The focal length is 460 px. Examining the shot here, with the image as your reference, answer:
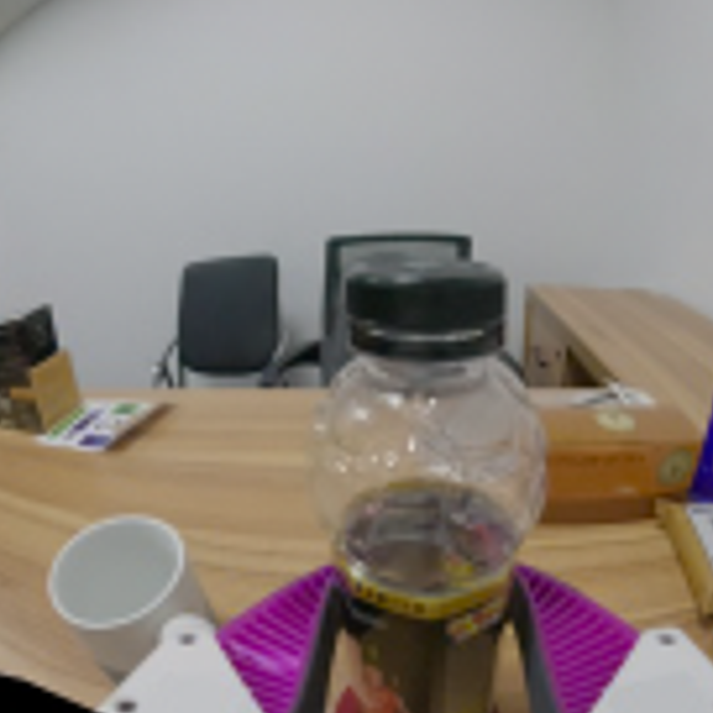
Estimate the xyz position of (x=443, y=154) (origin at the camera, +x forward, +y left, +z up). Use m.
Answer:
(1.487, -0.278, 0.718)

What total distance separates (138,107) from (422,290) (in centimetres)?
204.0

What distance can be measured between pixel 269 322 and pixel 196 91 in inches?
40.22

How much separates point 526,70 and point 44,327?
163.3cm

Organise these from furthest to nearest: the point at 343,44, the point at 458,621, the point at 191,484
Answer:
1. the point at 343,44
2. the point at 191,484
3. the point at 458,621

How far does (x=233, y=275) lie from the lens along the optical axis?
1466 mm

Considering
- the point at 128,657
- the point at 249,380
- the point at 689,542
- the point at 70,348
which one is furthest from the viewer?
the point at 70,348

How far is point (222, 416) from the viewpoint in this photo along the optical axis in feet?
1.87

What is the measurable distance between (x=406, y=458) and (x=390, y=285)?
0.04 metres

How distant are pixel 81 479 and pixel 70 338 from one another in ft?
6.07

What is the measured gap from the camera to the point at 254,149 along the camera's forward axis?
156.3 cm

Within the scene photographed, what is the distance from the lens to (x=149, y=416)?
1.901 ft

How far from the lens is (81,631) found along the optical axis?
0.16 m

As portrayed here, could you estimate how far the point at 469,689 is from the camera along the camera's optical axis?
128mm

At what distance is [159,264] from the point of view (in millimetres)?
1747

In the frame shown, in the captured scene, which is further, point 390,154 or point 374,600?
point 390,154

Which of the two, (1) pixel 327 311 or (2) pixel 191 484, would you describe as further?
(1) pixel 327 311

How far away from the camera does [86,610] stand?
20.0cm

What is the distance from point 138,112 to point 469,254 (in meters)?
1.50

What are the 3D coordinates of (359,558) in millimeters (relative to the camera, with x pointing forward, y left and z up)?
(105, 1, -49)

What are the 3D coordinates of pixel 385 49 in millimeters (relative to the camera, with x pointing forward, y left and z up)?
(1387, -51, 1119)

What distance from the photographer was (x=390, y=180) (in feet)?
5.06

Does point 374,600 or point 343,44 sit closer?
point 374,600
